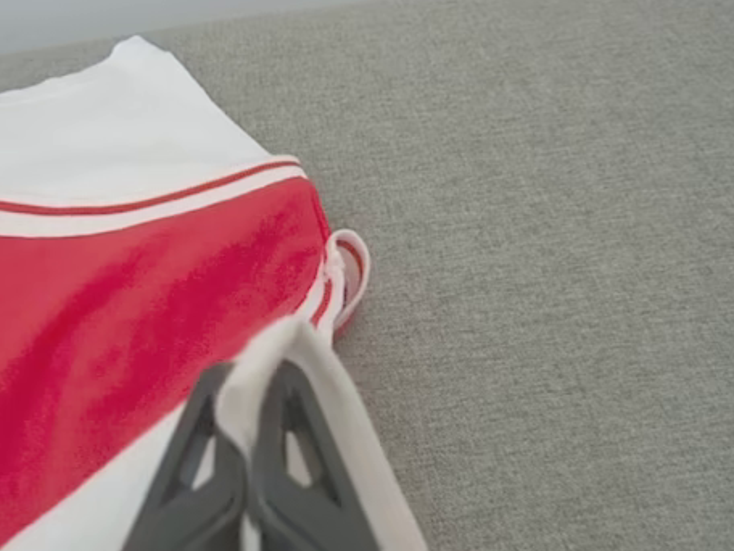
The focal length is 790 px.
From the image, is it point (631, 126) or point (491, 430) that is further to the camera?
point (631, 126)

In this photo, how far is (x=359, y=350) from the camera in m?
0.22

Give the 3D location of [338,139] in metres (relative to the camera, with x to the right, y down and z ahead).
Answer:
(-0.010, -0.046, 0.276)

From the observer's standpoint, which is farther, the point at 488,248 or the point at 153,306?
the point at 488,248

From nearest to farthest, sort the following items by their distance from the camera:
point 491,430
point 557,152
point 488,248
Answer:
point 491,430 < point 488,248 < point 557,152

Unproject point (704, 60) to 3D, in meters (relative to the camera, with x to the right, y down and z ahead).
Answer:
(0.121, -0.077, 0.310)

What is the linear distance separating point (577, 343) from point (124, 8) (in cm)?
36.3

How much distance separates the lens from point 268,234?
9.13 inches

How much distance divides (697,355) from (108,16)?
1.273 feet

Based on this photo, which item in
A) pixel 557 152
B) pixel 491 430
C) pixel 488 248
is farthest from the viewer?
pixel 557 152

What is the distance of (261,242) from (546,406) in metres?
0.09

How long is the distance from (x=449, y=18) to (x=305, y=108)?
8.1cm

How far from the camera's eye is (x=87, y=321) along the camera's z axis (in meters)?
0.21

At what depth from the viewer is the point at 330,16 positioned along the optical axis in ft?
1.12

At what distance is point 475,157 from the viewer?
27.1 cm

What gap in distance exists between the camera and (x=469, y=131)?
27.9 cm

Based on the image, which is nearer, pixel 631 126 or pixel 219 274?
pixel 219 274

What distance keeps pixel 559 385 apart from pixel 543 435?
0.02 metres

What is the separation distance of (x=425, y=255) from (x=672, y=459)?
0.287ft

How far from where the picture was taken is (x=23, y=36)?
0.47 m

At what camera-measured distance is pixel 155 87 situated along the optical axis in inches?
11.68

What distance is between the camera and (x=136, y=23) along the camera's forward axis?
47.6 centimetres

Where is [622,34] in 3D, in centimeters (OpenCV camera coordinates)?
(9.5, -9.0, 32.2)
